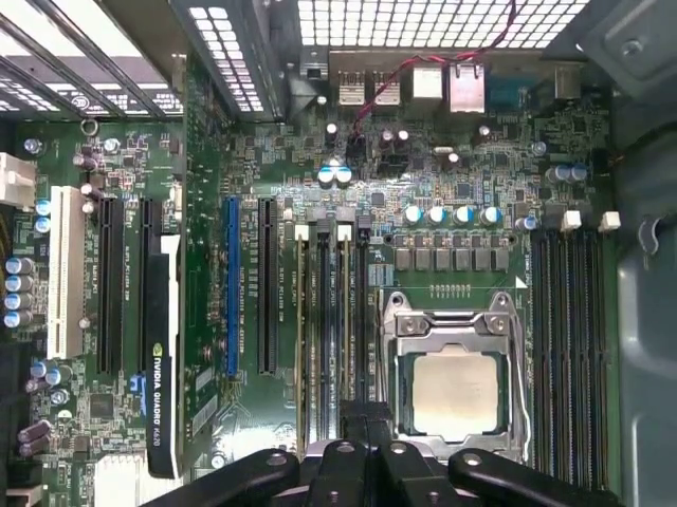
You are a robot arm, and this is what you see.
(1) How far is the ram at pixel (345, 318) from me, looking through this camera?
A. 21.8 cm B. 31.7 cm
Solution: A
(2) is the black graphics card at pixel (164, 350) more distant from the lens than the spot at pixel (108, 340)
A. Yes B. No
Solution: B
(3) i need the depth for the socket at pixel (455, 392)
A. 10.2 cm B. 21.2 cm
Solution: B
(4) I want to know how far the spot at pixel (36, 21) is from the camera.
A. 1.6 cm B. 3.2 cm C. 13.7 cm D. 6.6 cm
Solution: C
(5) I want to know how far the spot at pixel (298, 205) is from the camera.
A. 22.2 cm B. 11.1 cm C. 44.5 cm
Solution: A
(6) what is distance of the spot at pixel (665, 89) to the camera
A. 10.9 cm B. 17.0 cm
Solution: B
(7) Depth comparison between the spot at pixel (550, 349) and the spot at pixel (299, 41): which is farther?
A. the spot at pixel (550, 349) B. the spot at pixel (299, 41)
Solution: A
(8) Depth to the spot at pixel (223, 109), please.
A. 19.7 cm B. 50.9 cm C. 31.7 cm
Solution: A
